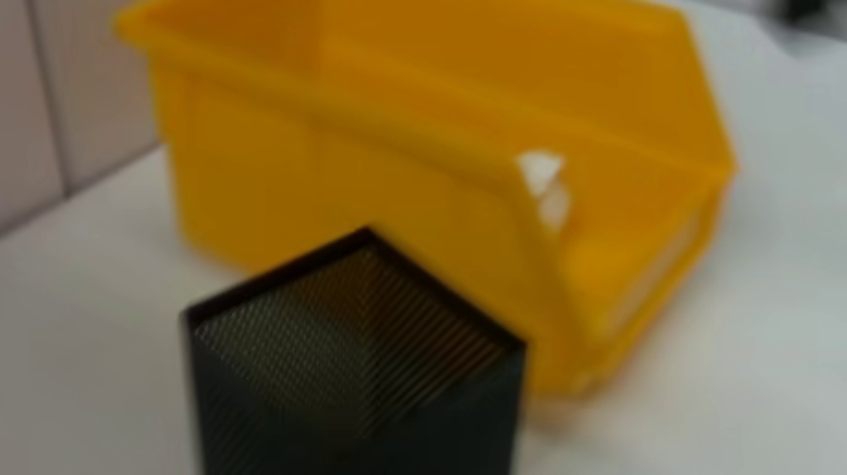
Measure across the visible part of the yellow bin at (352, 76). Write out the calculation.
Physical span ≈ 25.6 cm
Edge pixels: (138, 4), (706, 244)
Span in pixels = √((706 - 138)² + (244 - 4)²) = 617 px
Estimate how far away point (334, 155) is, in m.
0.42
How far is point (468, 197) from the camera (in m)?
0.39
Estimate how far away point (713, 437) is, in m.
0.44
